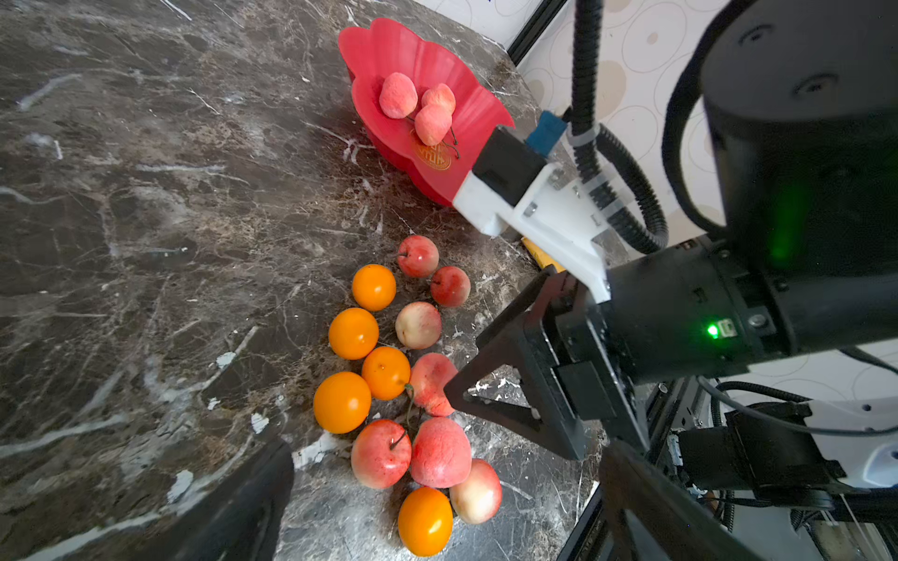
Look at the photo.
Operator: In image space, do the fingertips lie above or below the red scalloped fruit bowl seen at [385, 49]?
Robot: below
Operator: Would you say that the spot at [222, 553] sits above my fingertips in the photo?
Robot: no
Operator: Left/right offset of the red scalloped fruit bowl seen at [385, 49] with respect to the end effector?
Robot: 6.7 cm left
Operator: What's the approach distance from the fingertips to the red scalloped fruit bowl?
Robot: 36.7 cm
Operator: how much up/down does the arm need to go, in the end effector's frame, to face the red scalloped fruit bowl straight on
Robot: 14.5 cm up
